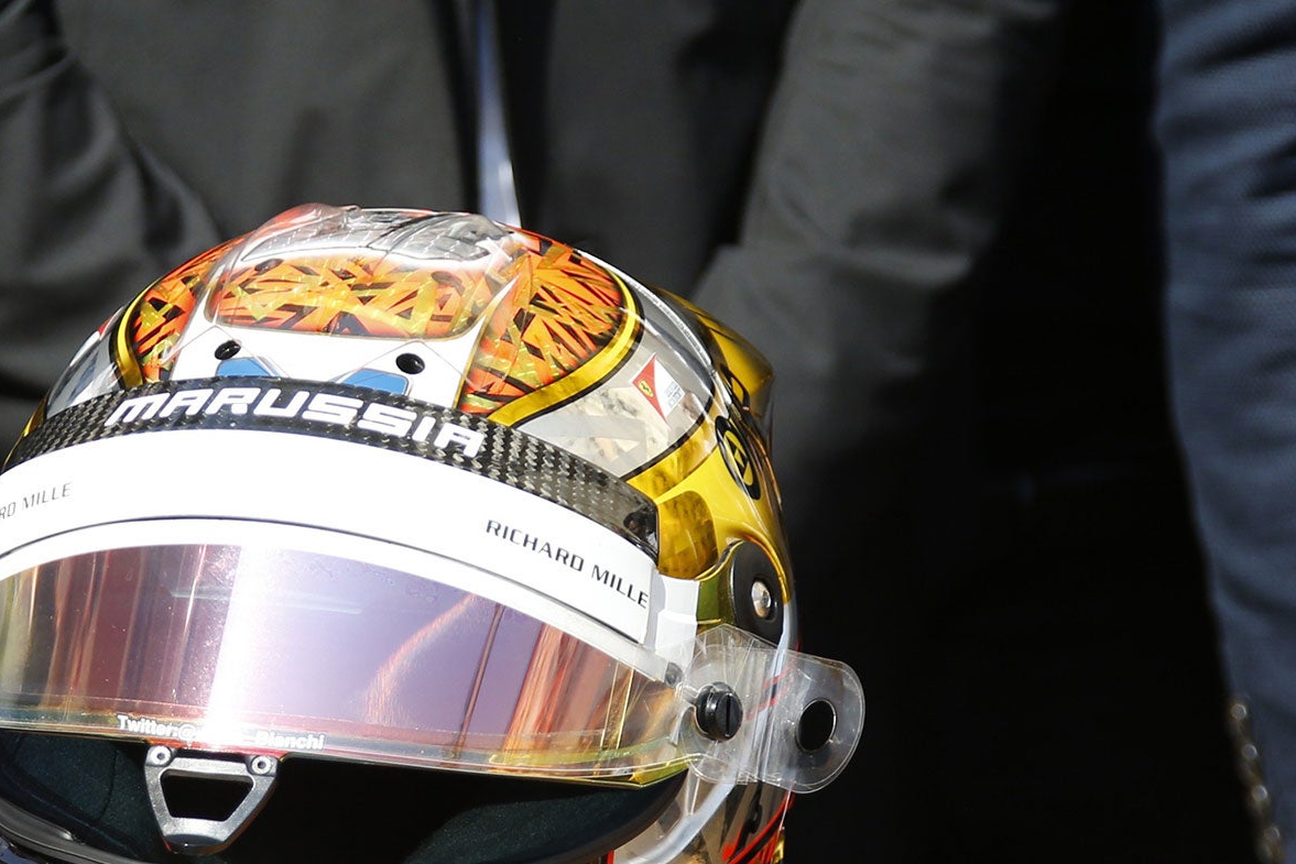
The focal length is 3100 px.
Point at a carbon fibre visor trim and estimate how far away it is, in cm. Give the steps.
Pixel: (357, 427)
Endpoints: (45, 417), (654, 507)
Span in the image = sqrt((654 - 45)^2 + (507 - 417)^2) = 616 px
Actual span ≈ 18.2 cm
Depth = focal length * actual span / span in the image = 3100 * 18.2 / 616 = 91.6 cm
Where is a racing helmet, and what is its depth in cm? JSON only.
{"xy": [352, 729], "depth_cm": 88.7}
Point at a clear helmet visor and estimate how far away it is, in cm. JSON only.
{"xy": [303, 666], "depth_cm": 89.4}
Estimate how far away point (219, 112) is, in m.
1.157
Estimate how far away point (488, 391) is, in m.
0.947
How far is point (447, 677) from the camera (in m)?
0.896
